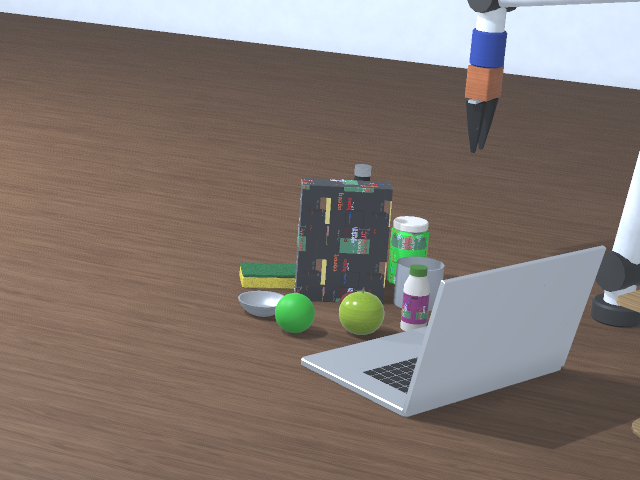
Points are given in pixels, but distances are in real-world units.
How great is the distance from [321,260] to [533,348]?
46.9cm

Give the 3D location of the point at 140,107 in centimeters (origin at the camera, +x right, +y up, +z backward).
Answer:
(-54.1, 39.9, -397.4)

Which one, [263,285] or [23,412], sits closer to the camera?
[23,412]

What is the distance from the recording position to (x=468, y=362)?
193.0 cm

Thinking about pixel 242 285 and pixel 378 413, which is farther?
pixel 242 285

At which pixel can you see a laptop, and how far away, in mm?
(473, 336), 1904 mm

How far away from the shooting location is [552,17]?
16.434ft

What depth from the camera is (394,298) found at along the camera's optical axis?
93.61 inches

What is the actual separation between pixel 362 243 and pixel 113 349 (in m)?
0.506

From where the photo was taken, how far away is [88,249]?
2569mm

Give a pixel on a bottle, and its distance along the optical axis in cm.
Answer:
[415,299], 222.3 cm

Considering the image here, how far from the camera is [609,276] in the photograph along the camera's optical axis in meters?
2.329

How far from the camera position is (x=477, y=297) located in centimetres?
186.1

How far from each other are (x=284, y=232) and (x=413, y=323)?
60.9 cm

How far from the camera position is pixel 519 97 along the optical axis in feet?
15.110

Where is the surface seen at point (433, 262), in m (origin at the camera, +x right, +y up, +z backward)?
(0.206, -0.041, -2.398)

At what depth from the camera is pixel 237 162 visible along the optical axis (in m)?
3.365

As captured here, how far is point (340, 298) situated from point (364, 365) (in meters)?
0.328

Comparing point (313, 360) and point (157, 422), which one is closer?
point (157, 422)
